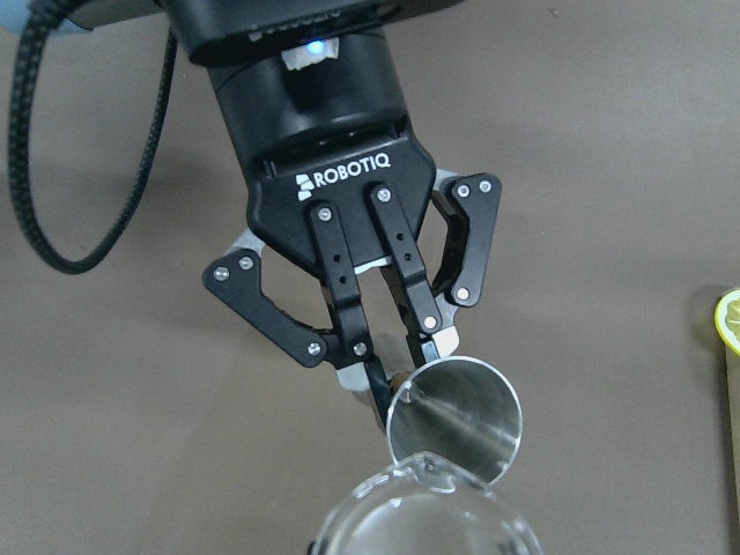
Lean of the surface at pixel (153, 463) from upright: 90 degrees
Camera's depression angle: 69 degrees
